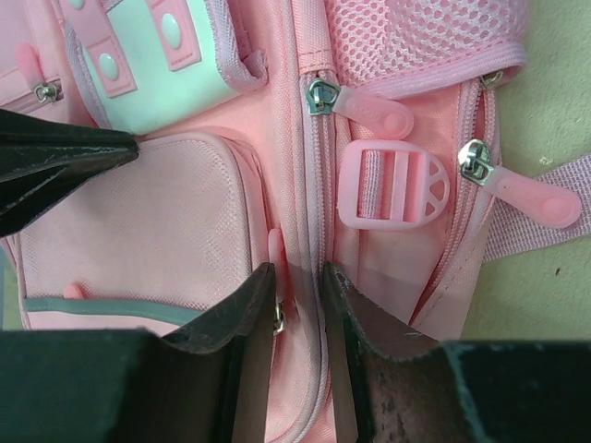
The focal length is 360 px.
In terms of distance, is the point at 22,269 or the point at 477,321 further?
the point at 22,269

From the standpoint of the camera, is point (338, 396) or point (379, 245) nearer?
point (338, 396)

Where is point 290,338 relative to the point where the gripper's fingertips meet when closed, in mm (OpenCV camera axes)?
(-4, 31, 12)

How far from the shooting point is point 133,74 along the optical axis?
17.5cm

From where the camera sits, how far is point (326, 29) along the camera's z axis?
13.0 centimetres

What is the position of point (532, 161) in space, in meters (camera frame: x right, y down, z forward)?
(0.082, -0.024, 0.129)

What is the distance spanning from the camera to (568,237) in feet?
0.41

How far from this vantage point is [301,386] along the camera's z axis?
6.38 inches

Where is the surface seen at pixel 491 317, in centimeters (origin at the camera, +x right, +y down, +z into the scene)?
(7.5, 3.6, 14.3)

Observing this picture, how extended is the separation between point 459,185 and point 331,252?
0.181ft

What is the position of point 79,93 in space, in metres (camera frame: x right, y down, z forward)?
(-0.125, -0.075, 0.202)

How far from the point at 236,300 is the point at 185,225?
0.308ft

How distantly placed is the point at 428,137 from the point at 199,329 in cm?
10.1

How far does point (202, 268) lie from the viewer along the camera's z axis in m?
0.18

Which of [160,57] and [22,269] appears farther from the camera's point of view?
[22,269]

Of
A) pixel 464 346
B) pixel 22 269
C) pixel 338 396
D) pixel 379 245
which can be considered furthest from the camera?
pixel 22 269

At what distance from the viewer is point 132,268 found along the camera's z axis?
8.28 inches

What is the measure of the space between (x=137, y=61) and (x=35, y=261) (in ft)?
0.57

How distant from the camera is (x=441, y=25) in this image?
0.12m

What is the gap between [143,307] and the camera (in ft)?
0.69

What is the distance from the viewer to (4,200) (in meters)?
0.17

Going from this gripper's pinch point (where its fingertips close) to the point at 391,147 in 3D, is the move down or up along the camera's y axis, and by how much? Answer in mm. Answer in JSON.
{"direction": "up", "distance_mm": 46}

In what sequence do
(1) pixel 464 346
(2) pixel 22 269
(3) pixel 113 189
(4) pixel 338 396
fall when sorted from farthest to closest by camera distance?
(2) pixel 22 269
(3) pixel 113 189
(4) pixel 338 396
(1) pixel 464 346

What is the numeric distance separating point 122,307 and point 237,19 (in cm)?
17.4

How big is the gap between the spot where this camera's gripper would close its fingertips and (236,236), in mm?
34

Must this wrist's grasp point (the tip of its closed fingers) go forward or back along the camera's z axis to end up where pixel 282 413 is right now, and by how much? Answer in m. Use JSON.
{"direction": "forward", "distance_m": 0.023}
